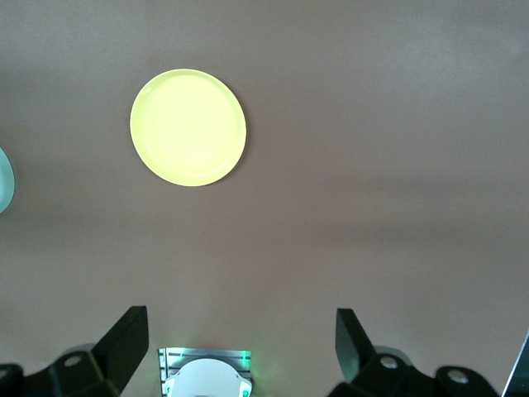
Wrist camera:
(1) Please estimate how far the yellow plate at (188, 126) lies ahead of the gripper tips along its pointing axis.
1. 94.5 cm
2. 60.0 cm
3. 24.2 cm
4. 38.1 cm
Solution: 4.
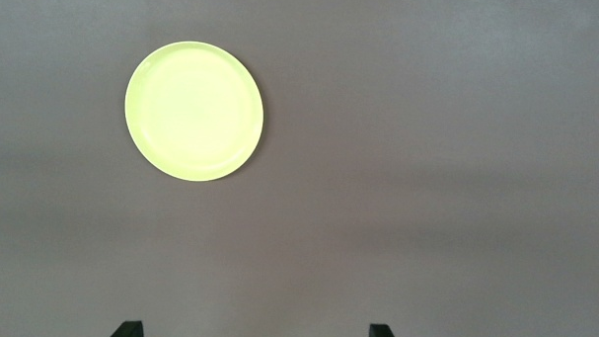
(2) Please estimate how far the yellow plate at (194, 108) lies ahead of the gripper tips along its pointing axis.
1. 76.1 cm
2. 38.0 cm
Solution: 2.
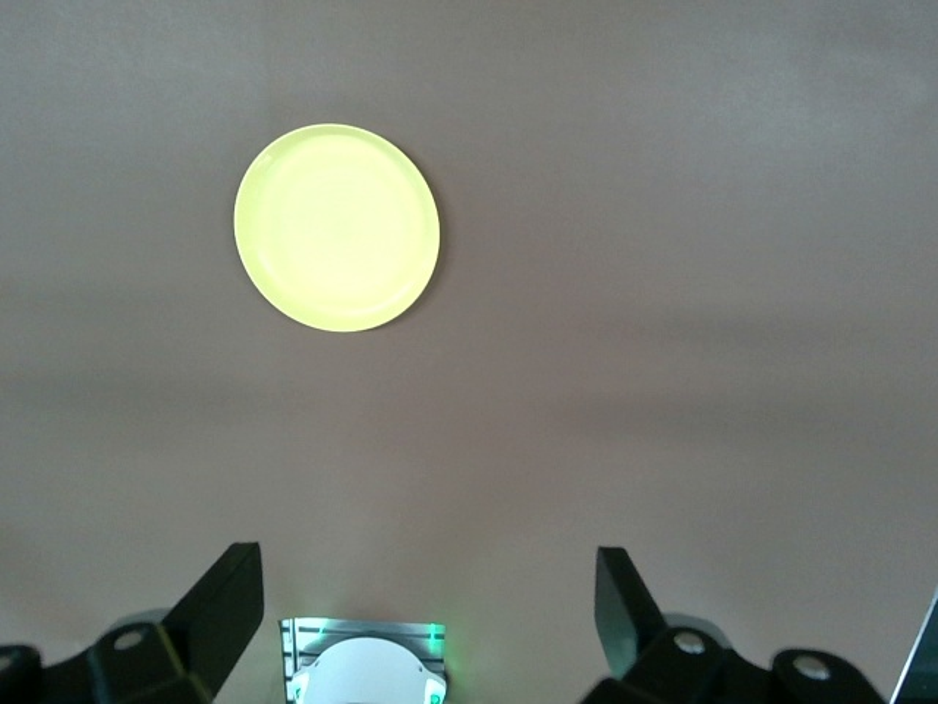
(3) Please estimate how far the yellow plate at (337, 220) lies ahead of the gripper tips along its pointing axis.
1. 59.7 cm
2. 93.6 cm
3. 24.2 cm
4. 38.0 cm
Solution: 4.
